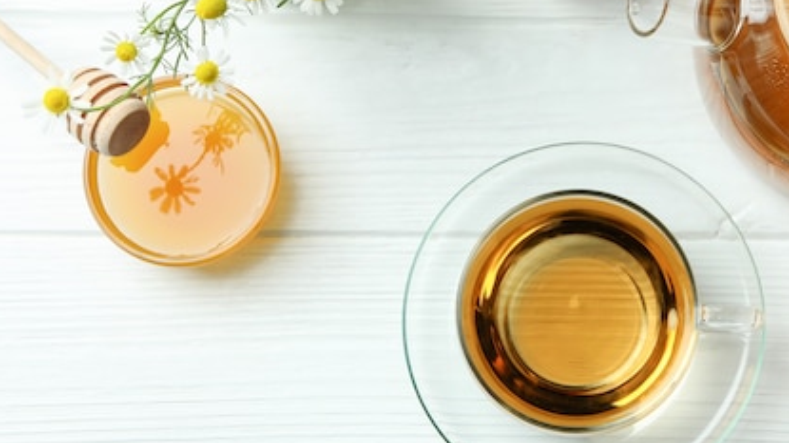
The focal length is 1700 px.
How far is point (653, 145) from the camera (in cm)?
72.7
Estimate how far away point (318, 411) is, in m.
0.718
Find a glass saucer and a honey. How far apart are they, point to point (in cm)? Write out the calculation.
Glass saucer: at (628, 440), depth ≈ 69.7 cm
Honey: at (189, 179), depth ≈ 71.7 cm
Offset in the image plane ≈ 21.3 cm
Depth offset = 71.7 - 69.7 = 2.0 cm
Straight-line distance = √(offset in the image plane² + depth offset²) = √(21.3² + 2.0²) = 21.4 cm
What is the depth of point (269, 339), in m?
0.721
